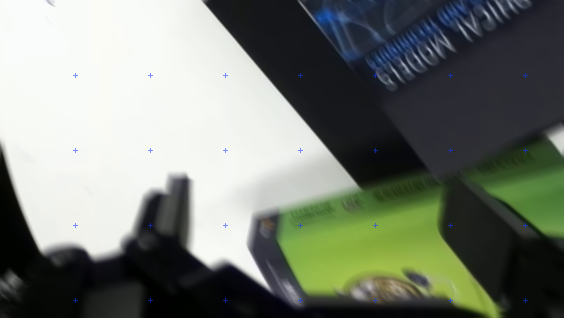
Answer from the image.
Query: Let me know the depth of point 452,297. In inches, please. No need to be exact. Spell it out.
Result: sixteen inches
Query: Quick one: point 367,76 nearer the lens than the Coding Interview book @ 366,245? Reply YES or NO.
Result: YES
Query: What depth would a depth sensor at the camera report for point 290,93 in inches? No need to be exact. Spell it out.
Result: fifteen inches
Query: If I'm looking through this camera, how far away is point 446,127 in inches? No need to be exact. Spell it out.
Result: eleven inches
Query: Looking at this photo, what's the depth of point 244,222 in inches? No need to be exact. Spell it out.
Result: eighteen inches
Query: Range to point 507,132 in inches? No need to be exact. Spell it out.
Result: eleven inches
